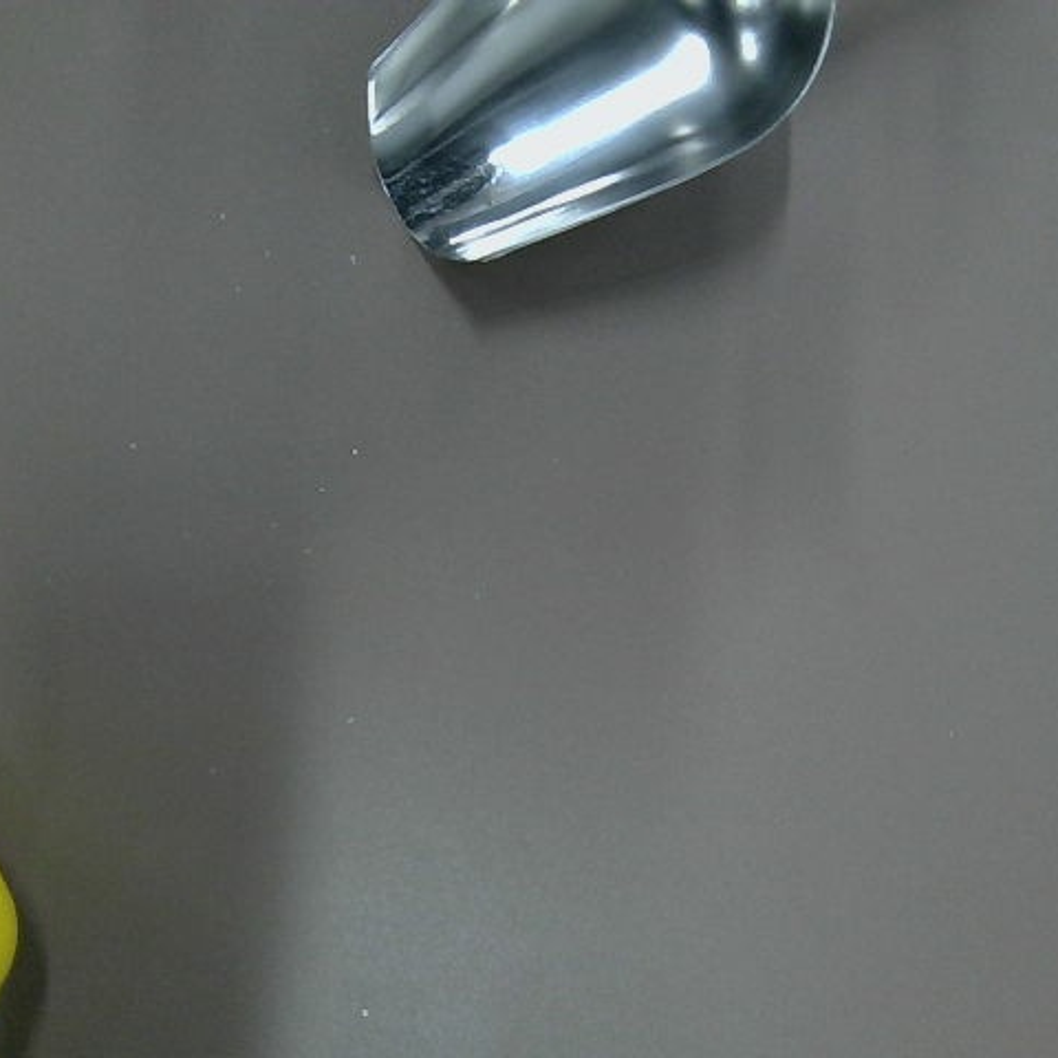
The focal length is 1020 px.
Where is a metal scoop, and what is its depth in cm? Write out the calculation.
Location: (589, 122)
Edge pixels: (369, 131), (772, 131)
Size in the image = 772 - 369 = 403 px
Physical size ~ 12.5 cm
Depth = focal length * physical size / size in the image = 1020 * 12.5 / 403 = 31.6 cm
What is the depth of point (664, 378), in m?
0.338
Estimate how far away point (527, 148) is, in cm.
31.6
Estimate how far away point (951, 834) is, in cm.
34.2
